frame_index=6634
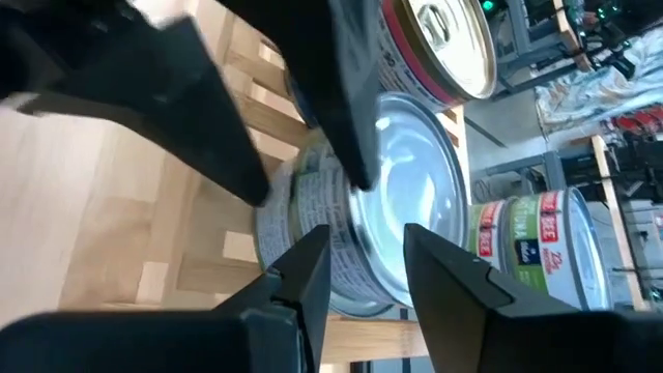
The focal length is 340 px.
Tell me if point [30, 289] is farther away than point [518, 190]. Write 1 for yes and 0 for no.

0

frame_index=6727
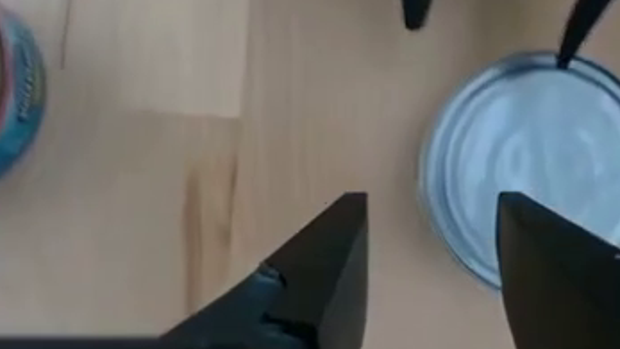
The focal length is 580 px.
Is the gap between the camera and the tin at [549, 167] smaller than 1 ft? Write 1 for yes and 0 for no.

1

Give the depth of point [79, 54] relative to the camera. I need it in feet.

0.7

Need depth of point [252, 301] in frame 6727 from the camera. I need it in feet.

0.2

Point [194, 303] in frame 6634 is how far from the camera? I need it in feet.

0.5

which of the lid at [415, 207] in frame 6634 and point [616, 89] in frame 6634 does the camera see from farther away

point [616, 89] in frame 6634

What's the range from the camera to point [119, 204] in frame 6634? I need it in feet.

0.9

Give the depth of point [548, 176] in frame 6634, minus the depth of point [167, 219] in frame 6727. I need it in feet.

7.5

